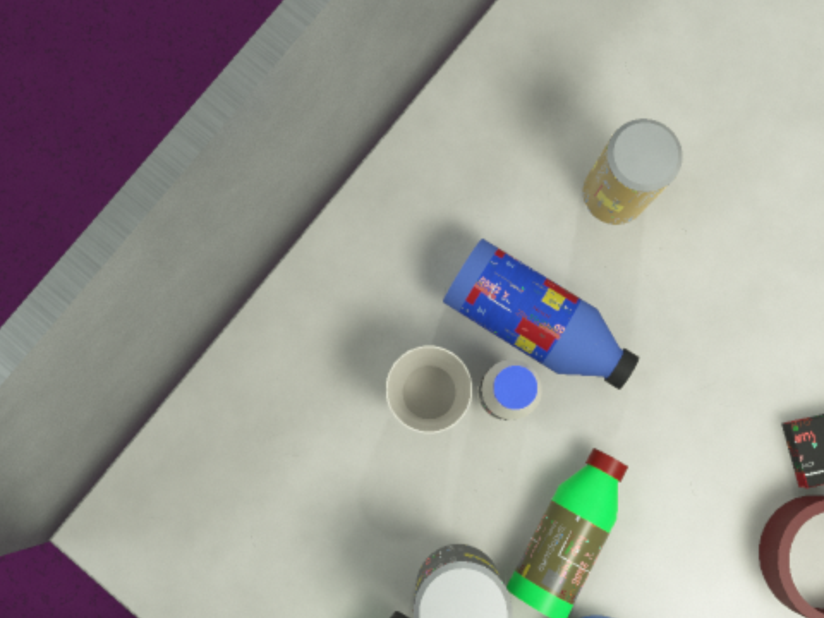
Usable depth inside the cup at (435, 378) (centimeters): 7
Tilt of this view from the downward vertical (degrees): 6
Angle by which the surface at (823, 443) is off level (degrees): 0
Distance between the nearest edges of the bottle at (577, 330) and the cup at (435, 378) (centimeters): 4
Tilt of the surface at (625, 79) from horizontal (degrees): 0
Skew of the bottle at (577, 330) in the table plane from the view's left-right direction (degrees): 32
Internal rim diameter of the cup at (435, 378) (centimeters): 6
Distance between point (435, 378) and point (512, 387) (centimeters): 12
